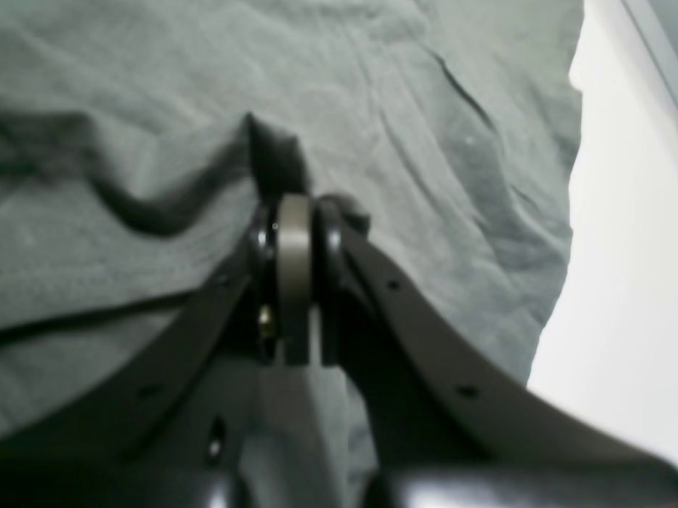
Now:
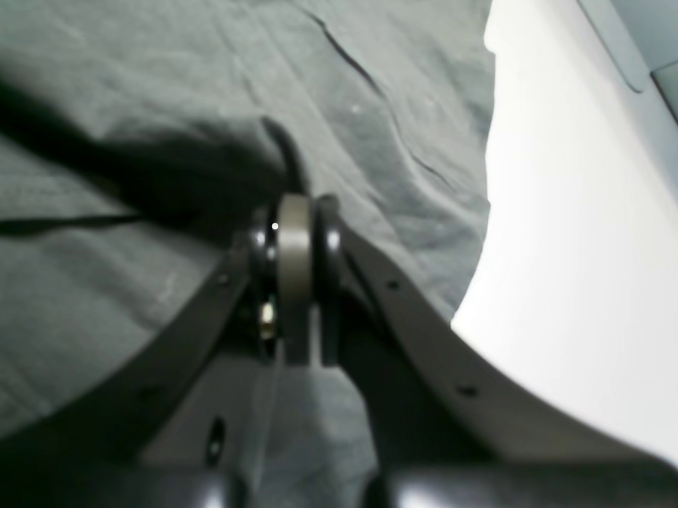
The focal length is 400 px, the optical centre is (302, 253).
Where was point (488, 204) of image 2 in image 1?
[571, 231]
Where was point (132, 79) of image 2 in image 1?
[298, 107]
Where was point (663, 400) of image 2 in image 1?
out of view
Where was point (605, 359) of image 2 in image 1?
[658, 382]
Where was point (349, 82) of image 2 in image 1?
[464, 116]
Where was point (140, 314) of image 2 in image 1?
hidden
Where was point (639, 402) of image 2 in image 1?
out of view
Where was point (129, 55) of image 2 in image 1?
[295, 86]
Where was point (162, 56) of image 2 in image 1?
[320, 87]
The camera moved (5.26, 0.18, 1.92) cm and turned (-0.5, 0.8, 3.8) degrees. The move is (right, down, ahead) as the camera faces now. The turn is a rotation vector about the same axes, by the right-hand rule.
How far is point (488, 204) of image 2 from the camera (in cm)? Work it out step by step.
In image 1: (571, 231)
Lens distortion: small
Without the rotation = (571, 231) rotated by (0.5, -0.8, -3.8) degrees = (561, 210)
Disparity in x = 561 − 488 = 73 px
Pixels from centre = 561 − 302 = 259 px
Depth = (focal length × move right − pixels from centre × move ahead) ÷ disparity = (400 × 5.26 − 259 × 1.92) ÷ 73 = (2104 − 497.28) ÷ 73 = 1606.72 ÷ 73 = 22.0 cm
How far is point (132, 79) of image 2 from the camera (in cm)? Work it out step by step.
In image 1: (298, 107)
Lens distortion: small
Without the rotation = (298, 107) rotated by (0.5, -0.8, -3.8) degrees = (283, 104)
Disparity in x = 283 − 132 = 151 px
Pixels from centre = 283 − 302 = -19 px
Depth = (focal length × move right − pixels from centre × move ahead) ÷ disparity = (400 × 5.26 − (-19) × 1.92) ÷ 151 = (2104 − (-36.48)) ÷ 151 = 2140.48 ÷ 151 = 14.2 cm
